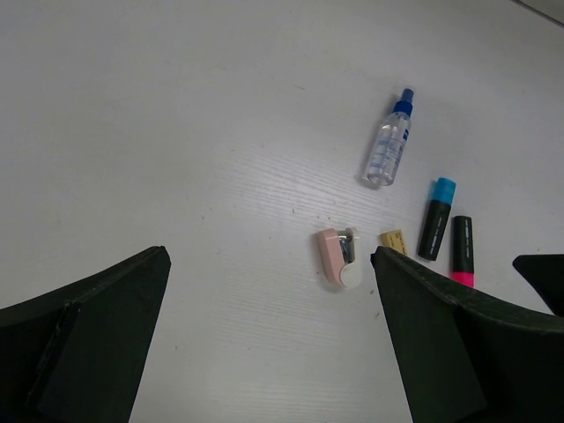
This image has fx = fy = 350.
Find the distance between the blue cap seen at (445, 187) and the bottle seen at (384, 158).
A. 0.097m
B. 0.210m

A.

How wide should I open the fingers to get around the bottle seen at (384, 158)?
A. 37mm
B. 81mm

A.

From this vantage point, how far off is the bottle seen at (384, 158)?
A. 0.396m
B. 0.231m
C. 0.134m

A.

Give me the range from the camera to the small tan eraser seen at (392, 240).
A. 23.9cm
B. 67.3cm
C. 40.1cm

C.

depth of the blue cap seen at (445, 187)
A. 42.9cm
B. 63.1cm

A.

